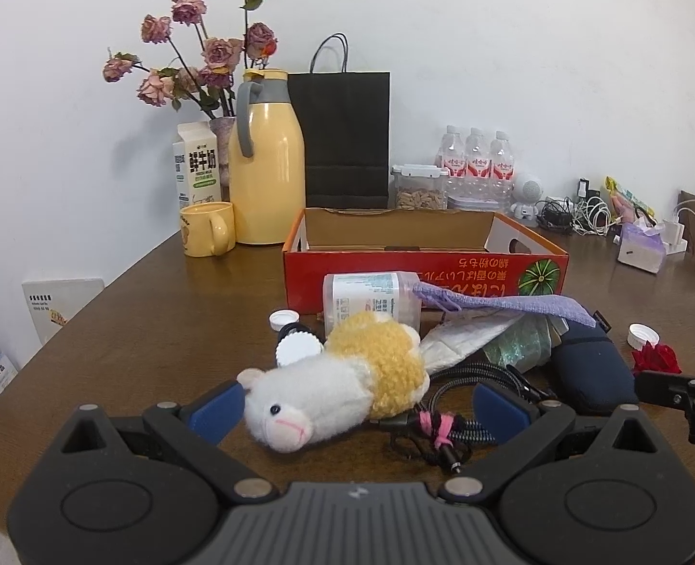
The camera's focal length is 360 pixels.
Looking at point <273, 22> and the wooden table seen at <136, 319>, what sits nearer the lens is the wooden table seen at <136, 319>.
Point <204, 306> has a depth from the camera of 0.411 m.
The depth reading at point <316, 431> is 0.199 m.
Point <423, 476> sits 0.195 m from the camera.
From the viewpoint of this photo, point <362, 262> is 0.361 m away.
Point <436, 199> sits 0.729 m from the camera.
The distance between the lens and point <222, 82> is 0.579 m.
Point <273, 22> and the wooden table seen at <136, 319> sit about 0.737 m from each other.
